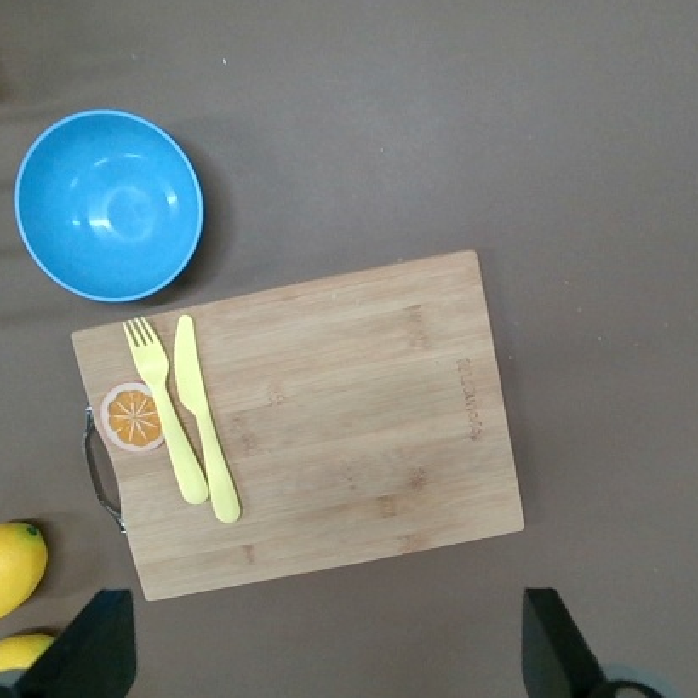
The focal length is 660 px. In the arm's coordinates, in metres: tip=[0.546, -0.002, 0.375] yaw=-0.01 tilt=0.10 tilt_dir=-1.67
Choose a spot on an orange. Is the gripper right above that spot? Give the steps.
Orange: pixel (130, 419)
Going straight down, the gripper lands at: (362, 346)
Offset right in the image ≈ -0.188 m
Offset up in the image ≈ -0.057 m
Image right, in the arm's axes = (cos(yaw), sin(yaw)) = (cos(-0.01), sin(-0.01)) = (1.000, -0.010)
Image up, in the arm's axes = (-sin(yaw), cos(yaw)) = (0.010, 1.000)
Move = offset right × image right + offset up × image up = -0.188 × (1.000, -0.010) + (-0.057) × (0.010, 1.000) = (-0.189, -0.055) m
Target = tip + move = (0.546, -0.002) + (-0.189, -0.055) = (0.357, -0.057) m
Length of the move = √((-0.189)² + (-0.055)²) = 0.197 m
Lined up (within 0.02 m)? 0.197 ≥ 0.02, so no
